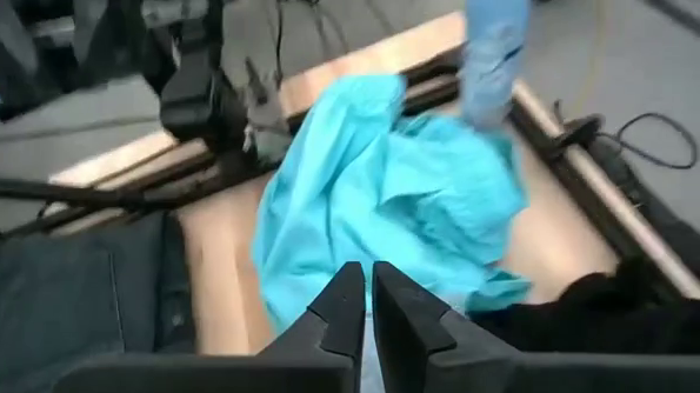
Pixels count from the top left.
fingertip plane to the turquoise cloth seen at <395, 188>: 262 mm.
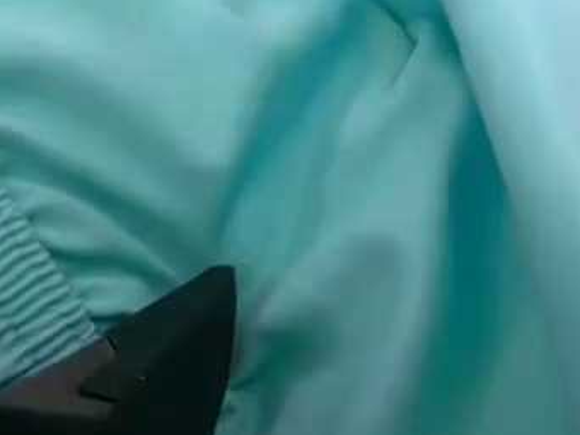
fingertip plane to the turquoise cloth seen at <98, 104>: 29 mm.
